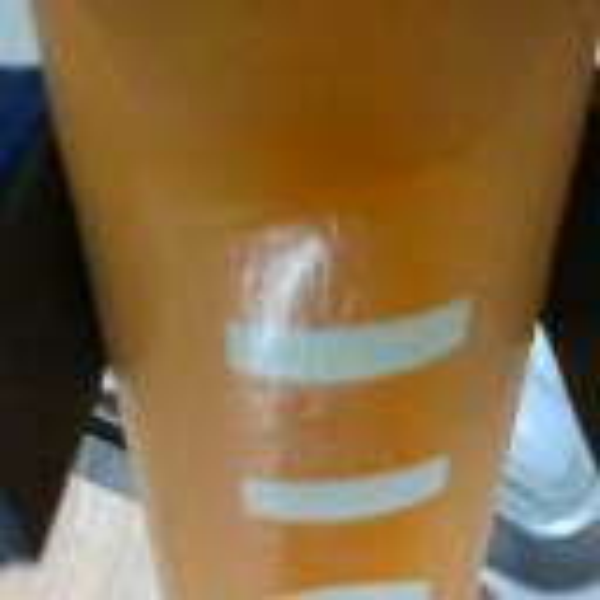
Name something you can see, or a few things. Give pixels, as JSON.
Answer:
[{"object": "bread", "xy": [330, 307]}]

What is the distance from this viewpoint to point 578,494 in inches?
7.42
